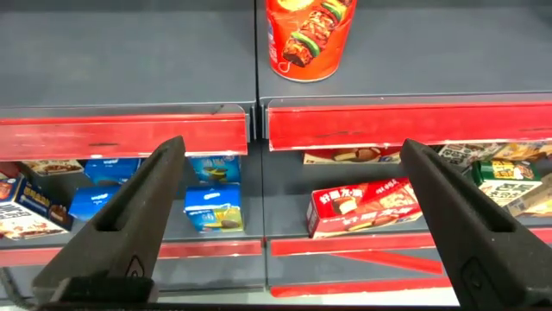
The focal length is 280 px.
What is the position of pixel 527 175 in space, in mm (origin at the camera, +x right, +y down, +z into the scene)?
(446, 39, 495)

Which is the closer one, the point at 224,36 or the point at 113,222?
the point at 113,222

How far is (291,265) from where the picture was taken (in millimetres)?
831

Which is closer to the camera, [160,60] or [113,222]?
[113,222]

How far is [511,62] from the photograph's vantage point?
27.2cm

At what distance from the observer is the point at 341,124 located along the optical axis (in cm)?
25.4

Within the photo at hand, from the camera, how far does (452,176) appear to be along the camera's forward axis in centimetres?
9.6

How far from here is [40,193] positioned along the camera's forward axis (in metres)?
0.517

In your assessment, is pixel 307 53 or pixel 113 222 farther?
pixel 307 53

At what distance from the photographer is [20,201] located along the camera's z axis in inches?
18.62

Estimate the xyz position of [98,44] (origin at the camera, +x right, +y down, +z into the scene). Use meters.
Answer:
(-0.177, -0.110, 0.285)

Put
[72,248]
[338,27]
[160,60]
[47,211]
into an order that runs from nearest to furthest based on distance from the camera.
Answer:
[72,248]
[338,27]
[160,60]
[47,211]

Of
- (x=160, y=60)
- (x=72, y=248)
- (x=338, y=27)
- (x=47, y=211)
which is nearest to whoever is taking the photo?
(x=72, y=248)

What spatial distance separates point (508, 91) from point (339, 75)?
0.496 feet

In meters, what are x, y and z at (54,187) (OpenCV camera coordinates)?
(-0.485, 0.074, 0.622)

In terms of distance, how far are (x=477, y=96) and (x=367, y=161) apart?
16.86 inches

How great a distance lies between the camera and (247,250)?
1.956 ft

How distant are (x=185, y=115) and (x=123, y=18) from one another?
0.156 m

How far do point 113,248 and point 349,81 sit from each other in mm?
236

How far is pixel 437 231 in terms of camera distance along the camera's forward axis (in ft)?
0.319

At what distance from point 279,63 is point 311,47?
0.113 ft

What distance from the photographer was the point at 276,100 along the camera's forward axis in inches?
9.74

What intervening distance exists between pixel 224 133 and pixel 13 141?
0.182m
